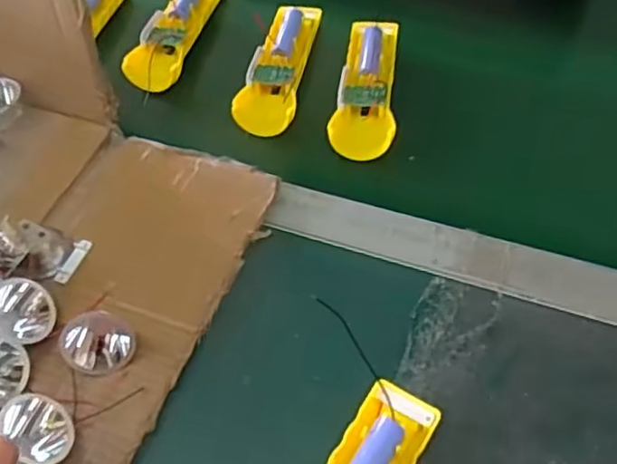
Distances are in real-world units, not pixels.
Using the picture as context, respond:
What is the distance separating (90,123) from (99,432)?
260 millimetres

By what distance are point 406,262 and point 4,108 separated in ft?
1.153

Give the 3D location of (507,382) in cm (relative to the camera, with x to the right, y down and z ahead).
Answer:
(12.2, 9.2, 39.4)

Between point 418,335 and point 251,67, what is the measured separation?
0.904 ft

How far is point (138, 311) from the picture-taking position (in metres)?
0.438

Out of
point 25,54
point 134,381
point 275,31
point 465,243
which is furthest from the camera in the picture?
point 275,31

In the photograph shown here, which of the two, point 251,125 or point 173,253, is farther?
point 251,125

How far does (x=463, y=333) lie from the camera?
0.417 meters

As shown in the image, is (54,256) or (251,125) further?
(251,125)

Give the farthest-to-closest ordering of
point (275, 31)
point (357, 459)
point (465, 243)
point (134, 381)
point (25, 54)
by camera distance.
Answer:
point (275, 31)
point (25, 54)
point (465, 243)
point (134, 381)
point (357, 459)

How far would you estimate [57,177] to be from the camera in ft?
1.656

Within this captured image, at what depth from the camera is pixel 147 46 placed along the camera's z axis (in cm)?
59.0

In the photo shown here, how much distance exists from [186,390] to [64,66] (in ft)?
0.895

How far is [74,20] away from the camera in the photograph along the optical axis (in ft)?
1.539

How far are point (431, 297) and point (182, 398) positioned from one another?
0.176m

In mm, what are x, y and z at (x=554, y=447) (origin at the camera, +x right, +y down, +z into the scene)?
(142, 124, 371)

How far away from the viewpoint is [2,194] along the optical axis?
1.635 ft

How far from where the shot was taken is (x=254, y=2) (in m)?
0.779

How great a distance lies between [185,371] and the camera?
41.3 cm

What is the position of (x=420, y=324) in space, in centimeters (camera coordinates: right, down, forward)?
(7.4, 6.1, 42.3)

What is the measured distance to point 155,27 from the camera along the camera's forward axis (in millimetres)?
603

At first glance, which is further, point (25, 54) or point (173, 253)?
point (25, 54)

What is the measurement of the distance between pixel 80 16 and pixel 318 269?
0.822 feet
